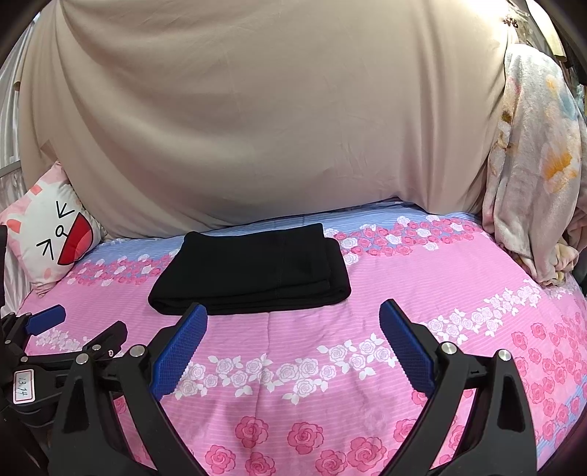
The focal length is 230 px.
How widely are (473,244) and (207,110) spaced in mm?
668

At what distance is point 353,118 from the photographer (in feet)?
1.296

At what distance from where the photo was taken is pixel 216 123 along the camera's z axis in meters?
0.384

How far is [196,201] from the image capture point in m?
0.511

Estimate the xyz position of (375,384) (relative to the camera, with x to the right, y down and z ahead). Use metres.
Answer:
(0.101, 0.180, 0.224)

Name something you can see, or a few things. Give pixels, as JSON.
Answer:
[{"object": "floral blanket", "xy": [533, 176]}]

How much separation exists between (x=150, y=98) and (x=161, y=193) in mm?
241

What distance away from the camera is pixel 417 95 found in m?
0.347

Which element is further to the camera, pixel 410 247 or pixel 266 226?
pixel 266 226

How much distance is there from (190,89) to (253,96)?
0.435ft

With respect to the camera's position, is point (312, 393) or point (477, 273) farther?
point (477, 273)

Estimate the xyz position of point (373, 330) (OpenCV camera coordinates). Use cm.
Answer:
(11.7, 13.5, 29.9)

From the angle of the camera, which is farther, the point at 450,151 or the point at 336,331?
the point at 450,151

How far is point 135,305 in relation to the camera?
0.430 metres

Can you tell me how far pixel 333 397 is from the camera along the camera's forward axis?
0.723ft

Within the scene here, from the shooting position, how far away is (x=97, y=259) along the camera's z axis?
23.35 inches

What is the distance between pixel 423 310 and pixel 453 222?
14.12 inches

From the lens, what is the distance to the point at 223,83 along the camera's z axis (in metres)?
0.344
